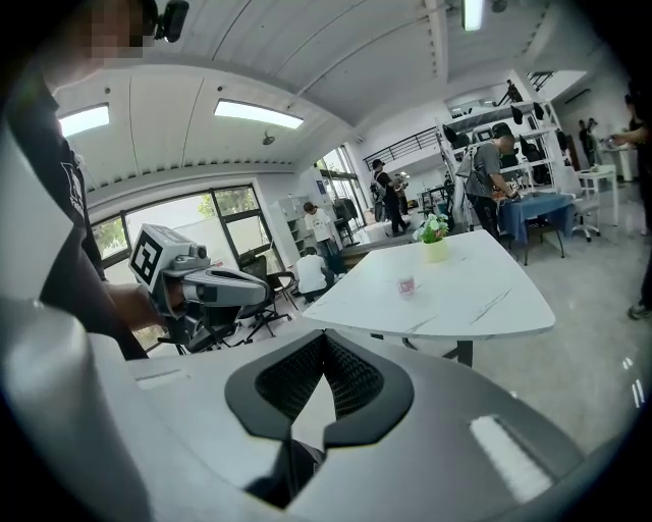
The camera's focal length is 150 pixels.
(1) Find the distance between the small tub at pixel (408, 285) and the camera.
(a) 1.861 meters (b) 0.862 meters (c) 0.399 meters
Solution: c
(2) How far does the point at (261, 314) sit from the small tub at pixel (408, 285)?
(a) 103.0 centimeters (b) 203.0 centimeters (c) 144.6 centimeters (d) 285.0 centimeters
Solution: b
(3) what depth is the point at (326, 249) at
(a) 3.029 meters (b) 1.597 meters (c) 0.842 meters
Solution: a
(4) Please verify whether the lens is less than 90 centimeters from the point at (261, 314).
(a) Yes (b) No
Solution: b
